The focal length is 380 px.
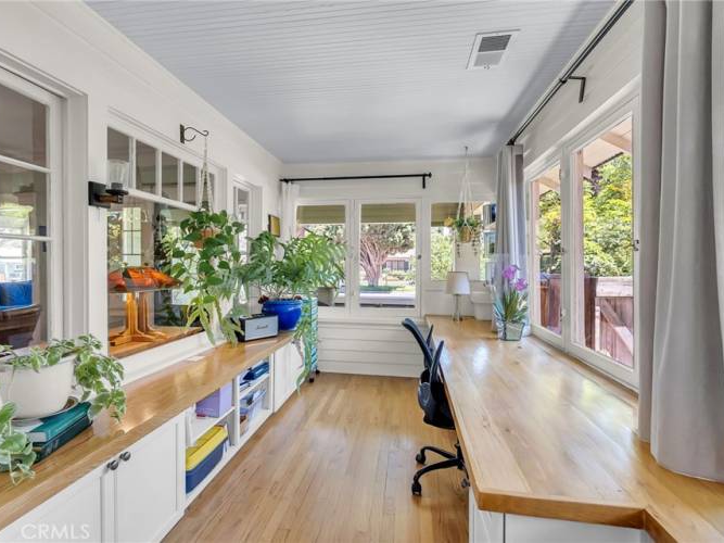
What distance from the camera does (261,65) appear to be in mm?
2156

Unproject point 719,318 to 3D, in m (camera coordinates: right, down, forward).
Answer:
(0.89, 0.12, 1.03)

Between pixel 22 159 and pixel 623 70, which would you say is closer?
pixel 22 159

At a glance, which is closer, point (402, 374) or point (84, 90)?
point (84, 90)

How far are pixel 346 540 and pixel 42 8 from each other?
259 centimetres

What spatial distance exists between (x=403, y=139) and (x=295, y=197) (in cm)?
145

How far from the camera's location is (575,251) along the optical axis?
2.43 meters

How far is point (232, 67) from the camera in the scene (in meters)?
2.16

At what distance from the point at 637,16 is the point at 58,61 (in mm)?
2389

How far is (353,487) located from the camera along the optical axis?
2.20 metres

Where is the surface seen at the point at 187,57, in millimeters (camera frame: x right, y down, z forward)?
(-968, -1180, 2026)

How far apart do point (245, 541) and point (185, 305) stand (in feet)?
4.62

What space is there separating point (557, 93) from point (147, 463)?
302 cm

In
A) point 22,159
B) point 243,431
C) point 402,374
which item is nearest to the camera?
point 22,159

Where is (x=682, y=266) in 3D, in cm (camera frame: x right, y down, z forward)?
(84, -1, 106)

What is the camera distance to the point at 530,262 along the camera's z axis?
10.7ft

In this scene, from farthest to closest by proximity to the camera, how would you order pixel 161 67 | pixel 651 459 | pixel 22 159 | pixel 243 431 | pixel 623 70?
pixel 243 431 > pixel 161 67 > pixel 623 70 > pixel 22 159 > pixel 651 459

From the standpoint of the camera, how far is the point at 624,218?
1.96 metres

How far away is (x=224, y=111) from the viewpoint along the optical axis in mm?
2757

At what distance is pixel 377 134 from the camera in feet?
11.0

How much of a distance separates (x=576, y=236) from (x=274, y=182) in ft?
9.67

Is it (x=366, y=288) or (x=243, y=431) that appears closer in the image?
(x=243, y=431)

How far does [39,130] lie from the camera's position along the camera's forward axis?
1.54 m
